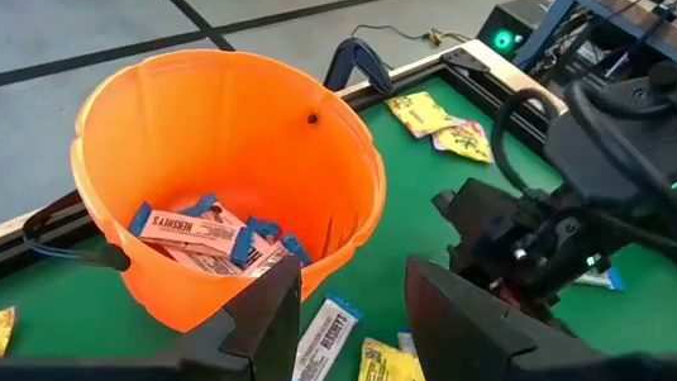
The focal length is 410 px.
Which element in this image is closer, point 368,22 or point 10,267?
point 10,267

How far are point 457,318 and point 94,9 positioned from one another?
232.0 centimetres

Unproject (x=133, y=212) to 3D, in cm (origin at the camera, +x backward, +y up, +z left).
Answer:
(-30.4, -1.6, 15.6)

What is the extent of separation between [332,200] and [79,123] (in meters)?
0.171

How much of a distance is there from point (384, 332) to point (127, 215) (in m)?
0.220

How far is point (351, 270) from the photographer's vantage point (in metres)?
0.362

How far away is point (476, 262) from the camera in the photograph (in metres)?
0.293

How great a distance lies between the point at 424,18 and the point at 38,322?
9.782 feet

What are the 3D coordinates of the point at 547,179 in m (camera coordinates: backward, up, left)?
(-0.542, 0.014, -0.270)

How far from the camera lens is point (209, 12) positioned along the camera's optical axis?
2177 millimetres

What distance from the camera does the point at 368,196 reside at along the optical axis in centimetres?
25.6

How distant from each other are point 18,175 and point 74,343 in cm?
128.8

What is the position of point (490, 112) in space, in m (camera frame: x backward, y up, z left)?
(-0.593, 0.111, -0.214)

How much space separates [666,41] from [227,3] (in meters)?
1.982

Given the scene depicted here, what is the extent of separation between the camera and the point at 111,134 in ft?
0.793

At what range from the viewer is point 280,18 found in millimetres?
2317

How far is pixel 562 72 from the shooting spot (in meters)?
2.266

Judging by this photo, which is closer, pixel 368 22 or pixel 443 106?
pixel 443 106

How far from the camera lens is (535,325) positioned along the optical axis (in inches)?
2.68

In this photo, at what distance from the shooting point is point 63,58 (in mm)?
1618

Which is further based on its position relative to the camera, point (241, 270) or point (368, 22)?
point (368, 22)

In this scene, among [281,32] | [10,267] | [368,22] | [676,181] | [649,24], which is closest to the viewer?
[676,181]

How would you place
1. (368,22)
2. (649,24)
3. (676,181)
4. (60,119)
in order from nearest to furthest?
(676,181), (649,24), (60,119), (368,22)
